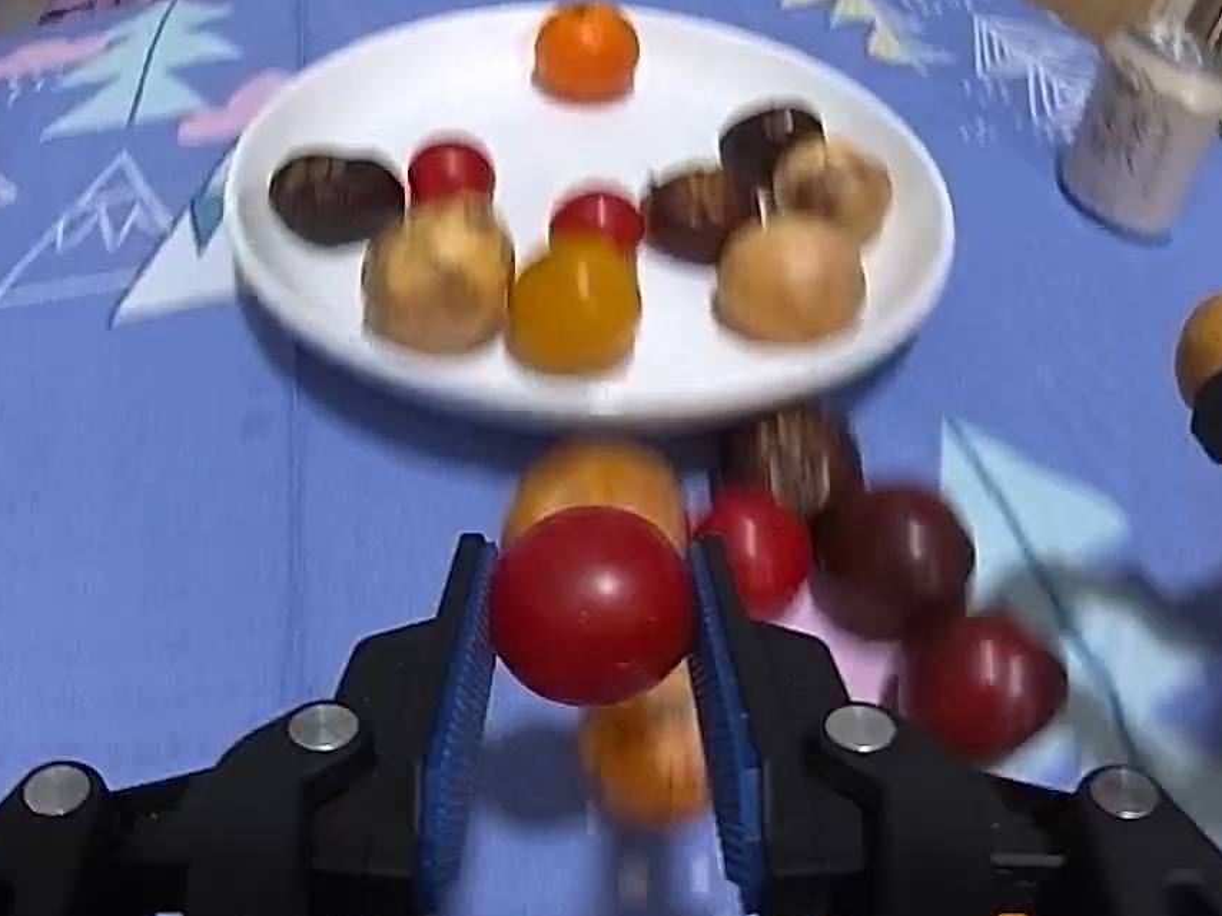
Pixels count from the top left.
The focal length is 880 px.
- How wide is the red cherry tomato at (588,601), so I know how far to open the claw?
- 0.03 m
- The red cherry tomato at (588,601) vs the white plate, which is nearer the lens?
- the red cherry tomato
